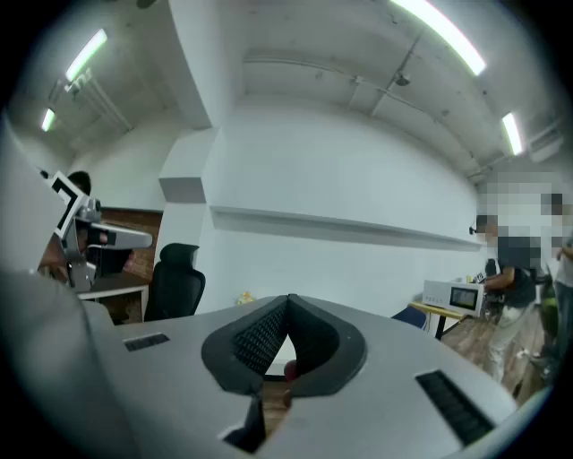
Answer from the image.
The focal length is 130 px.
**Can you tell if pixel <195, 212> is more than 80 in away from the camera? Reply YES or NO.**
NO.

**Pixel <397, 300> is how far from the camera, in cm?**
105.0 cm.

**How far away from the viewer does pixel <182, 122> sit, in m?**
0.796 m.

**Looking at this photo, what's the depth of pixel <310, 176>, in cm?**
104.7 cm.

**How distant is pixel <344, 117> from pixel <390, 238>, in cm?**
148.3 cm.

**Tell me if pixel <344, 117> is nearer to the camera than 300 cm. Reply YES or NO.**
YES.

